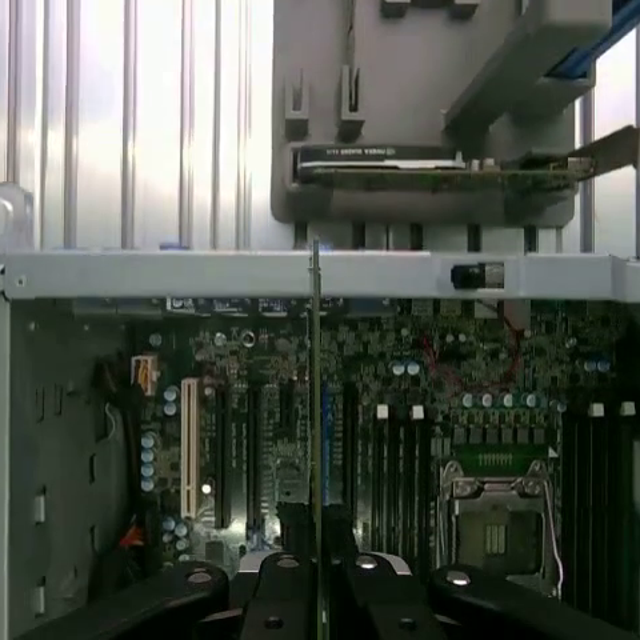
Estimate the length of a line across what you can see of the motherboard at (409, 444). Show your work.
Physical size ≈ 27.6 cm
Endpoints: (141, 438), (566, 448)
Size in the image = √((566 - 141)² + (448 - 438)²) = 425 px
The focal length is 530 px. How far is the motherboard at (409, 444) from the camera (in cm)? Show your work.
Distance from the camera = focal length × physical size / size in the image = 530 × 27.6 / 425 = 34.4 cm
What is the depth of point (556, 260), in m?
0.192
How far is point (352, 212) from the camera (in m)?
0.356
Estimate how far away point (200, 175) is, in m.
0.358
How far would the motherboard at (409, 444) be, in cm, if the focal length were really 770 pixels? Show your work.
Distance from the camera = focal length × physical size / size in the image = 770 × 27.6 / 425 = 50.0 cm
